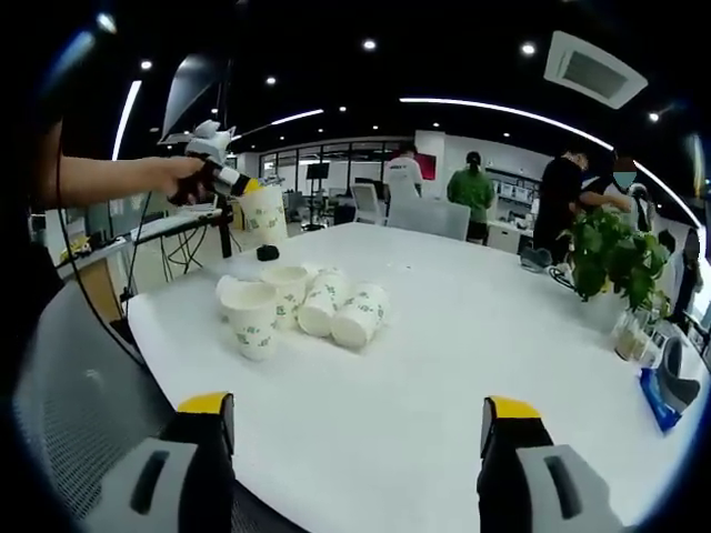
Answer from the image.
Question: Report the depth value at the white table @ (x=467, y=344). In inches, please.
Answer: It's about 12.8 inches away.

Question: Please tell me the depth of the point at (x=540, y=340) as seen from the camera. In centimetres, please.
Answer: About 32.6 centimetres from the camera.

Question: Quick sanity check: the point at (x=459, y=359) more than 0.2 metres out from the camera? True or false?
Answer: True.

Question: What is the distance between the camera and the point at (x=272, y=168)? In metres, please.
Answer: Looks like 5.175 metres.

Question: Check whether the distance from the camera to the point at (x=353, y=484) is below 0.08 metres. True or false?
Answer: False.

